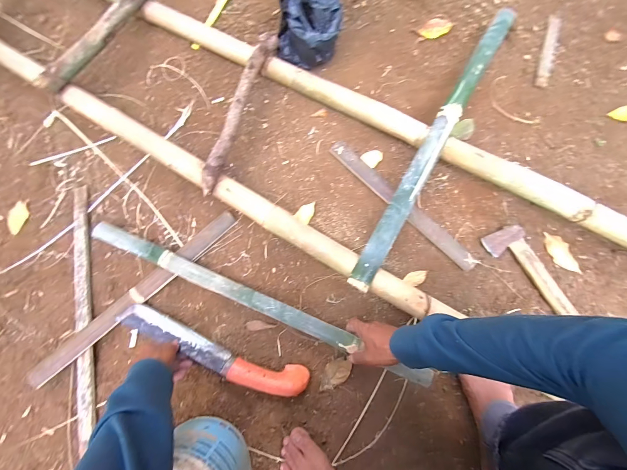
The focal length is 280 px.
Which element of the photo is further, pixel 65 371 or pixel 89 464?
pixel 65 371

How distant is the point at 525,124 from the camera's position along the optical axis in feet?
2.280

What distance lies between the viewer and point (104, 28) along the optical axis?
712 mm

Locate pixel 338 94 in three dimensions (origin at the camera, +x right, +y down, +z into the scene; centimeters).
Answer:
(5.9, -32.7, 66.0)

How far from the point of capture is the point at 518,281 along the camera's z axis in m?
0.584

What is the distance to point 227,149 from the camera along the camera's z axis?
618mm

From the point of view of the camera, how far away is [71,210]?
0.691 meters

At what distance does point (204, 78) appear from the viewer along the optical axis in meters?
0.748

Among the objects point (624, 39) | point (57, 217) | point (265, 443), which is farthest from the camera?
point (624, 39)

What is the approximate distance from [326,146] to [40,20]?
0.984 metres

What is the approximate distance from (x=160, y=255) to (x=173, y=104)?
0.406 m

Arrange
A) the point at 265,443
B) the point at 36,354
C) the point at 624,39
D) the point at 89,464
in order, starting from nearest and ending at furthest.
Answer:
1. the point at 89,464
2. the point at 265,443
3. the point at 36,354
4. the point at 624,39

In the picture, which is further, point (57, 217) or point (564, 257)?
point (57, 217)

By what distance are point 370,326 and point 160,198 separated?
552mm

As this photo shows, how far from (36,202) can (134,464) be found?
70.1 cm

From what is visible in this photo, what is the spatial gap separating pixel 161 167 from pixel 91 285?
12.10 inches

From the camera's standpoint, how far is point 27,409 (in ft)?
1.838

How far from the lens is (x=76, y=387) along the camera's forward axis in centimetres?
55.5

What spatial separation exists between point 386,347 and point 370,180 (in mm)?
368

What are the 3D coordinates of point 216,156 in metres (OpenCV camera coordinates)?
(-0.206, -0.168, 0.604)

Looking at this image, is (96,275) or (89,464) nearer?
(89,464)

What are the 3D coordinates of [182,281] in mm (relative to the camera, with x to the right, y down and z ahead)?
(-286, 102, 620)

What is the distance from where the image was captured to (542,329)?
0.840ft
